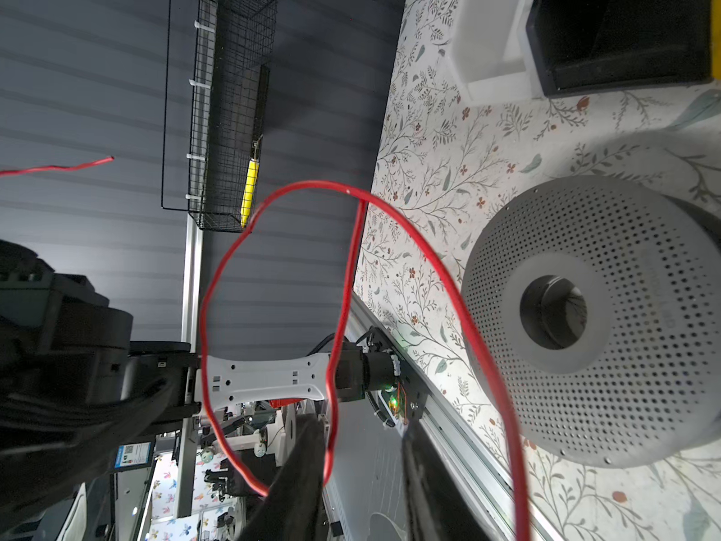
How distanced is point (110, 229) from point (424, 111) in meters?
0.641

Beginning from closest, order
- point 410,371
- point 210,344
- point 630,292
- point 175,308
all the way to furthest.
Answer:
point 630,292 → point 410,371 → point 175,308 → point 210,344

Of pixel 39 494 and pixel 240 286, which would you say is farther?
pixel 240 286

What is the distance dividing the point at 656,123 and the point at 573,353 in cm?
18.4

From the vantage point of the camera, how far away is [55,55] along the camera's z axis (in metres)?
0.502

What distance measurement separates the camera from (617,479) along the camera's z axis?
24.7 cm

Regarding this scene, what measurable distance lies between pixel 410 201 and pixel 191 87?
1.526ft

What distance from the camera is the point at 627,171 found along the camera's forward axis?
251mm

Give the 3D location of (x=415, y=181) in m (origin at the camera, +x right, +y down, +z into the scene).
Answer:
(0.099, -0.152, 0.549)

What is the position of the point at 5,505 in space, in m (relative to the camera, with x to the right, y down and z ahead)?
(-0.112, 0.069, 0.098)

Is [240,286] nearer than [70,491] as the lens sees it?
No

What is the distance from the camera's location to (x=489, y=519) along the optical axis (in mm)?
357

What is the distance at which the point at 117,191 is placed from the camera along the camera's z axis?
590mm

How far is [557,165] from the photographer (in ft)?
1.005

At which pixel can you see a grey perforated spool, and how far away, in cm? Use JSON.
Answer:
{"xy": [602, 328], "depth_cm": 20.4}

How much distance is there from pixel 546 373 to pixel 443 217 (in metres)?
0.278

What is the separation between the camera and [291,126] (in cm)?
66.5

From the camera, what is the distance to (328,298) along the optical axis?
83.3cm
